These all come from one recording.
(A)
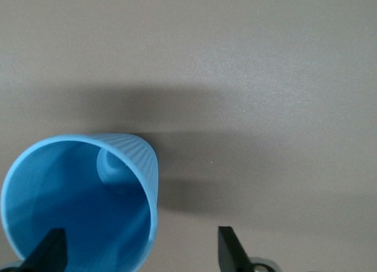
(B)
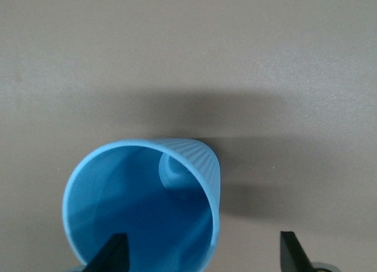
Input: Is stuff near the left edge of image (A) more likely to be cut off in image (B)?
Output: No.
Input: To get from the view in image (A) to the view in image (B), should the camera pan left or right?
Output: Left.
